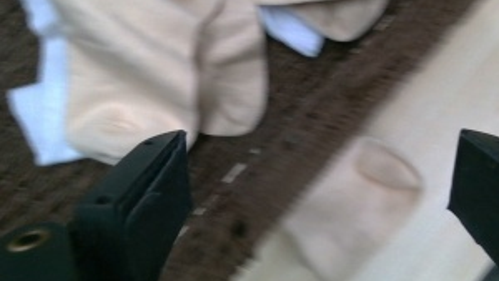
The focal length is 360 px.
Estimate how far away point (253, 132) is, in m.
0.239
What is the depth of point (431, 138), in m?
0.265
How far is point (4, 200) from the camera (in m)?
0.214
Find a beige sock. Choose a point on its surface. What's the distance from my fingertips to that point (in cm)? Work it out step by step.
Where the fingertips would meet: at (317, 152), depth ≈ 11.4 cm
Beige sock: at (135, 7), depth ≈ 18.2 cm
Forward = object depth - fingertip depth = 18.2 - 11.4 = 6.8 cm
Right of the fingertips ≈ -8.6 cm
Down from the fingertips ≈ -6.9 cm
Total distance = √(forward² + right² + down²) = √(6.8² + (-8.6)² + (-6.9)²) = 13.0 cm
